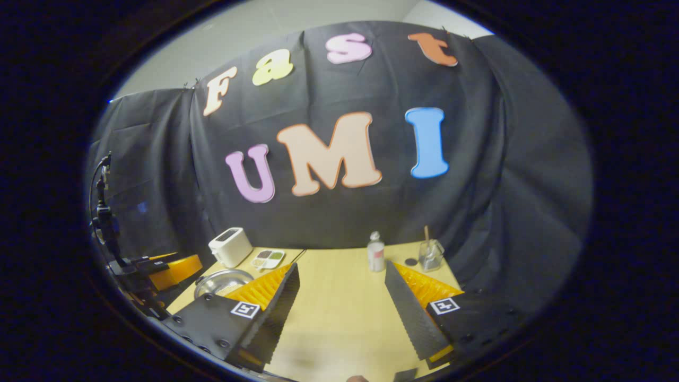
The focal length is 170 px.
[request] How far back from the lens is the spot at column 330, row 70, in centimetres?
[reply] Around 49.4cm.
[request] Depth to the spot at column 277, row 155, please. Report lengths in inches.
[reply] Around 25.9in.
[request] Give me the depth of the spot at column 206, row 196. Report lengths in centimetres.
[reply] Around 79.9cm.
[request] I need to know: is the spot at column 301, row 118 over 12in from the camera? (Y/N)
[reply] Y.
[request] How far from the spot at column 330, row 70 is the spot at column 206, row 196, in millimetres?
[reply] Around 1004mm.
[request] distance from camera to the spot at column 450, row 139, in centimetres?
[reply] Around 53.8cm.
